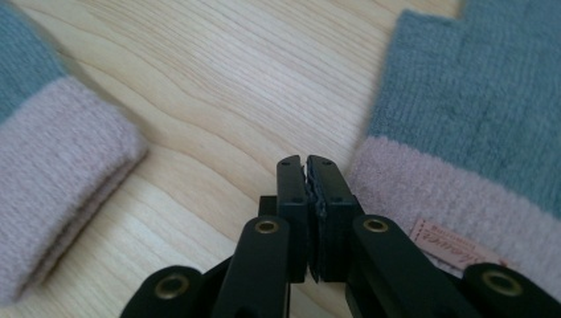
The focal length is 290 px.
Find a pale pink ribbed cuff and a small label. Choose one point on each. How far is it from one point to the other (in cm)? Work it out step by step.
Pale pink ribbed cuff: pixel (73, 146), depth ≈ 11.1 cm
Small label: pixel (442, 243), depth ≈ 11.1 cm
Offset in the image plane ≈ 14.9 cm
Depth offset = 11.1 − 11.1 = 0.0 cm
Total distance = √(offset in the image plane² + depth offset²) = √(14.9² + 0.0²) = 14.9 cm
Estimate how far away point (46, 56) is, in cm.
13.0
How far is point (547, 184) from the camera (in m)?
0.113
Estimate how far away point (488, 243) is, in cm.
11.0
